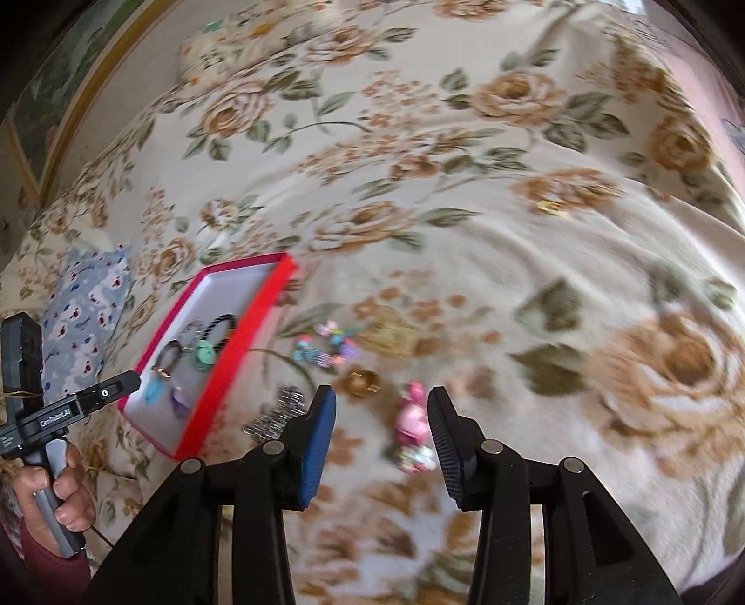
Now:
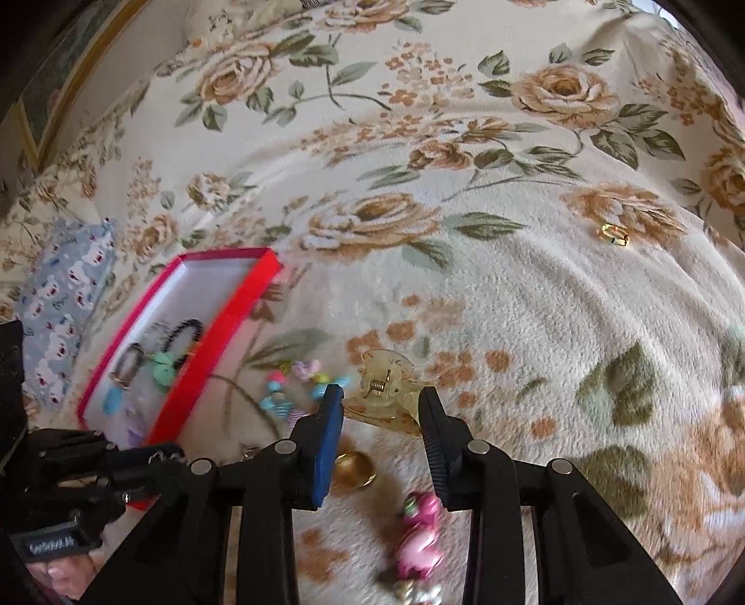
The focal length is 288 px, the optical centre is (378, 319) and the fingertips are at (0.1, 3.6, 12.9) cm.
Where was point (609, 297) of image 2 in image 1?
[541, 252]
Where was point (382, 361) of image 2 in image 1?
[378, 314]
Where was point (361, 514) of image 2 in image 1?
[370, 411]
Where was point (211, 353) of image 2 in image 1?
[246, 335]
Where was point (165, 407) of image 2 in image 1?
[211, 379]
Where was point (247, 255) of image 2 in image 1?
[265, 261]
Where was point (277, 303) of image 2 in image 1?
[297, 291]
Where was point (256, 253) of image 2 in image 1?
[274, 258]
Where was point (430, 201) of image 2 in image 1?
[406, 205]
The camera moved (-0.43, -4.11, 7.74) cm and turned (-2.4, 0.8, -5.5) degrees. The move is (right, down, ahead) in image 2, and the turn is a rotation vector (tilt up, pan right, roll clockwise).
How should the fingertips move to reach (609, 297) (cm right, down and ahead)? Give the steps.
Same point in image 1: (541, 252)
Lens distortion: too large to triangulate
Depth ≈ 14.3 cm
Right of the camera ≈ 15.2 cm
Down from the camera ≈ -1.5 cm
From the fingertips = (right, down, depth) − fingertips = (15.2, -1.5, 14.3) − (0.1, 3.6, 12.9) = (15.1, -5.1, 1.4) cm
Is that point where the fingertips would close? no
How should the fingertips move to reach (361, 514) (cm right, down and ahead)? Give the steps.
Same point in image 1: (370, 411)
Lens distortion: too large to triangulate
Depth ≈ 11.8 cm
Right of the camera ≈ -0.8 cm
Down from the camera ≈ 9.6 cm
From the fingertips = (right, down, depth) − fingertips = (-0.8, 9.6, 11.8) − (0.1, 3.6, 12.9) = (-0.9, 6.0, -1.1) cm
Is that point where the fingertips would close? no
